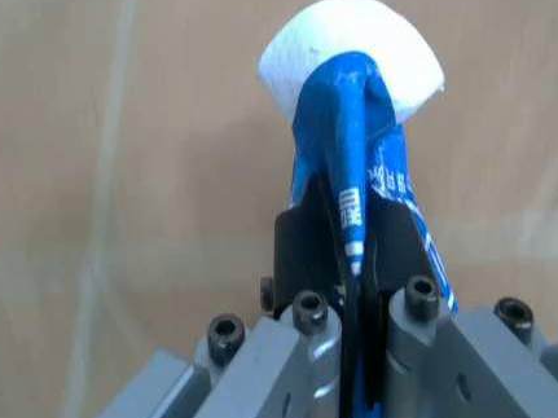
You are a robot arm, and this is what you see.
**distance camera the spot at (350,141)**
roughly 0.111 m

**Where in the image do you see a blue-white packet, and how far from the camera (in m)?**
(354,126), 0.112 m

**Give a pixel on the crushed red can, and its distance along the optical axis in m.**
not visible

